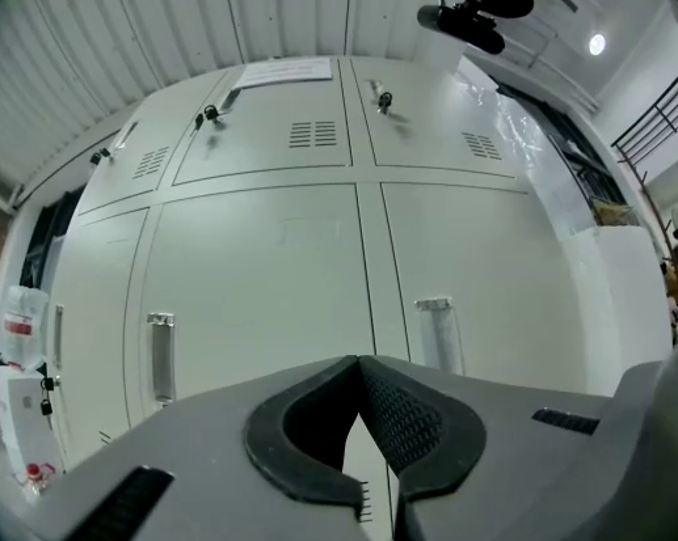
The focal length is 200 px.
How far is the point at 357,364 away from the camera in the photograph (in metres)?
0.101

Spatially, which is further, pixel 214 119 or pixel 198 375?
pixel 214 119

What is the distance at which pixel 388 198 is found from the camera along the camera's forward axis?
21.7 cm

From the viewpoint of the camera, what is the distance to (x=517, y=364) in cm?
16.3

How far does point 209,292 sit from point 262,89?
0.394 m

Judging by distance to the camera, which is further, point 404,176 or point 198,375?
point 404,176

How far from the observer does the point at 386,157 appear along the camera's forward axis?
23.7 cm

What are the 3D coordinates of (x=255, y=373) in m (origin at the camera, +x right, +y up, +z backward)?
(-0.076, -0.094, -0.163)

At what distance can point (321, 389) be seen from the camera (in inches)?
3.07

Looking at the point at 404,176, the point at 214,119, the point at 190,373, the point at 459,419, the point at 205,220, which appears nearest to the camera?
the point at 459,419

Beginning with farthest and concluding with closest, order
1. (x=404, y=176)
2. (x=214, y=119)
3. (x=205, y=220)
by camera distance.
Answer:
(x=214, y=119), (x=404, y=176), (x=205, y=220)

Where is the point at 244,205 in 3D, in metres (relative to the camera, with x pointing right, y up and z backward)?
(-0.110, 0.075, -0.212)

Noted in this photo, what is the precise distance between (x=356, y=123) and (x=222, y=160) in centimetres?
20.5

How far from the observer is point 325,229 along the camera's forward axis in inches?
8.04

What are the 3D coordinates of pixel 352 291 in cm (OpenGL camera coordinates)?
(1.2, -2.0, -18.6)

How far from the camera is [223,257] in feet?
0.636

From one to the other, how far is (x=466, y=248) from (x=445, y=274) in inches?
1.81

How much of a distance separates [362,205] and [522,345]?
0.249m

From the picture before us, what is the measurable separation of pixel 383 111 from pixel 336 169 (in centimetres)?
16.5

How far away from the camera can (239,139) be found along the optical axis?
24.7cm

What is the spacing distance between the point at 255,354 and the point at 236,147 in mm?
273

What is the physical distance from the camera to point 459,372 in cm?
16.4

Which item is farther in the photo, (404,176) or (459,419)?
(404,176)
